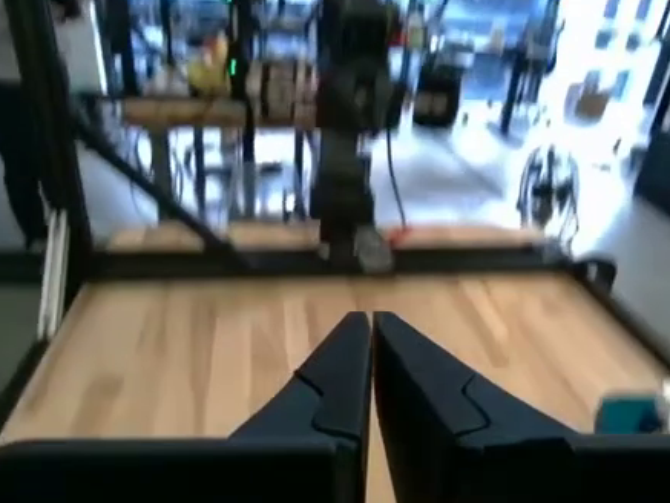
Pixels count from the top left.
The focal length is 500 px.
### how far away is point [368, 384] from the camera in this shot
~3 in

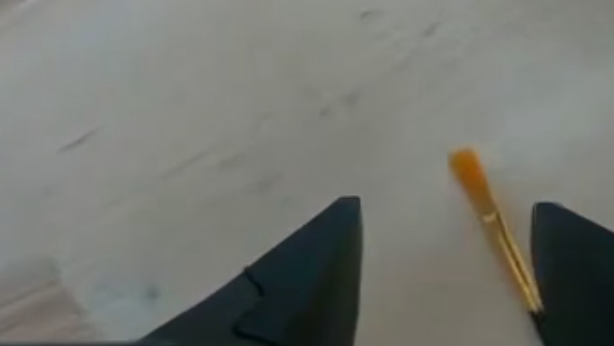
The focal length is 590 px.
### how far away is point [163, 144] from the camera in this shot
~6 in

